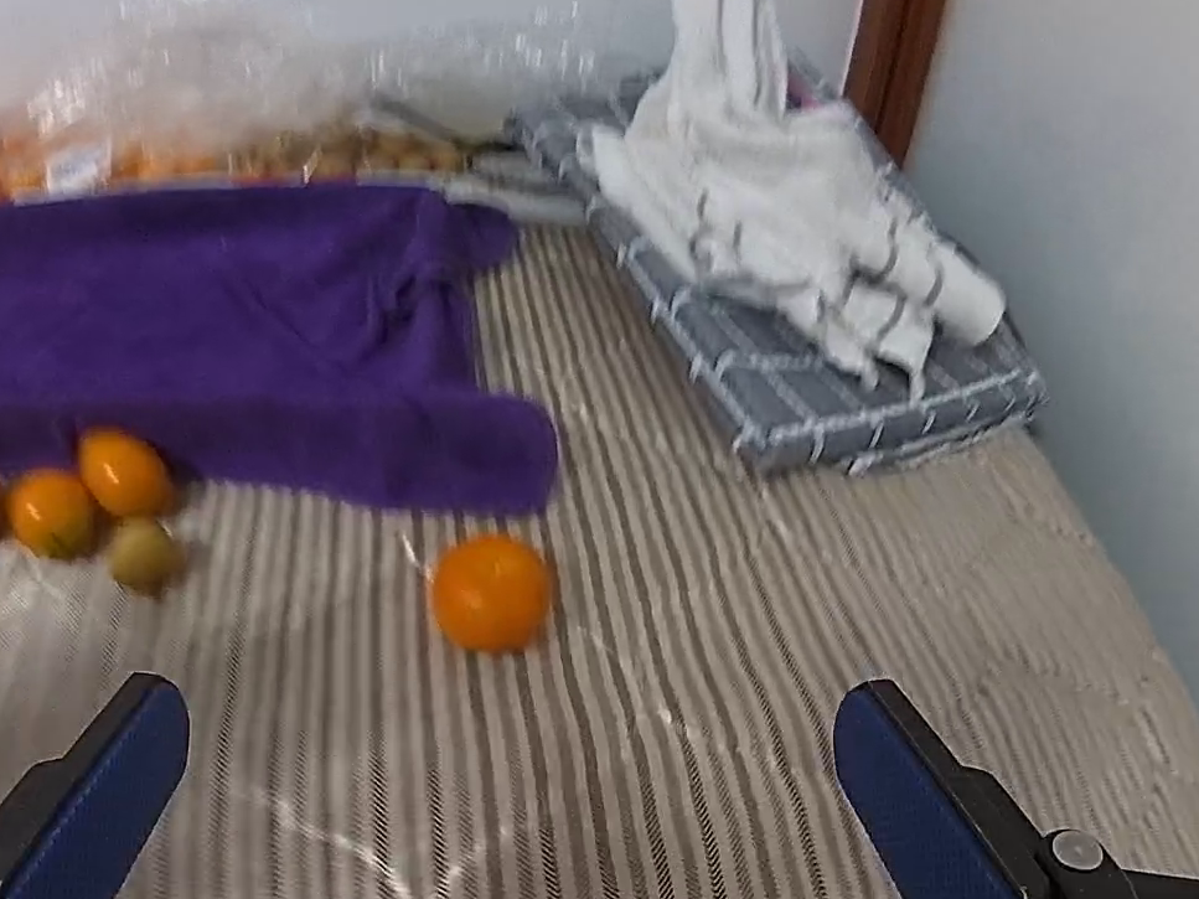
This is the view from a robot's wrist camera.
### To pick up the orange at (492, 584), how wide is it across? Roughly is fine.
About 4 centimetres.

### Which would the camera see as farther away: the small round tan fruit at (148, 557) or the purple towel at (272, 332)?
The purple towel.

